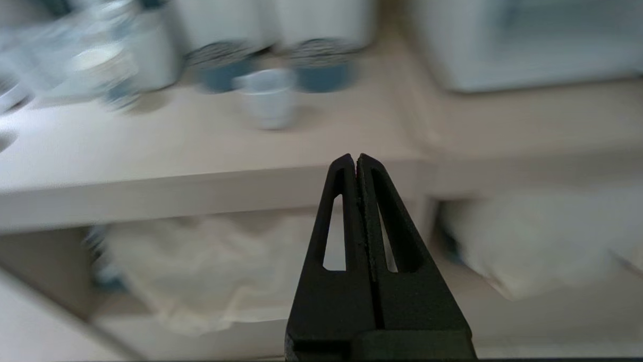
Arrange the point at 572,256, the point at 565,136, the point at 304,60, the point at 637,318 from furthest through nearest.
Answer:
the point at 637,318 > the point at 572,256 > the point at 304,60 > the point at 565,136

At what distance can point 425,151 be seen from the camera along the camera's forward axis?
50.8 cm

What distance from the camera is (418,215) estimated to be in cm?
59.9

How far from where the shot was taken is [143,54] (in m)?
0.652

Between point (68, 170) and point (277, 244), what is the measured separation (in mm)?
433

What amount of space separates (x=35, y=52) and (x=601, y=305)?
1.487 metres

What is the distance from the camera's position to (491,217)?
0.783 meters

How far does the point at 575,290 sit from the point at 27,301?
1322 millimetres

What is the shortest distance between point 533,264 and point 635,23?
1.803 ft

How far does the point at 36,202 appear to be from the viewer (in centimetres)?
55.7

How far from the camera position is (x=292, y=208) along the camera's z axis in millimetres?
796

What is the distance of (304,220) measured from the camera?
2.618ft

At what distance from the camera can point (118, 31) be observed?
62.9 cm

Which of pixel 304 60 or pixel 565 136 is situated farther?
pixel 304 60

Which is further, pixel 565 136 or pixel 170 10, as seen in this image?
pixel 170 10

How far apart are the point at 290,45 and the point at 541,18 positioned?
0.493 meters

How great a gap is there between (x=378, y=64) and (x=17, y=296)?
35.79 inches

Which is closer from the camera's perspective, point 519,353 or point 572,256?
point 572,256

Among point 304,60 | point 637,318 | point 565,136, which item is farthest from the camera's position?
point 637,318

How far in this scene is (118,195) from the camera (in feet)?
1.820

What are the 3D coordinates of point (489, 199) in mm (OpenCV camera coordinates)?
(363, 39, 739)

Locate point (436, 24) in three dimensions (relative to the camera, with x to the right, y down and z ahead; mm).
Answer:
(198, -270, 596)

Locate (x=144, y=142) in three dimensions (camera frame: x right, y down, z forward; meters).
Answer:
(-0.298, -0.066, 0.587)
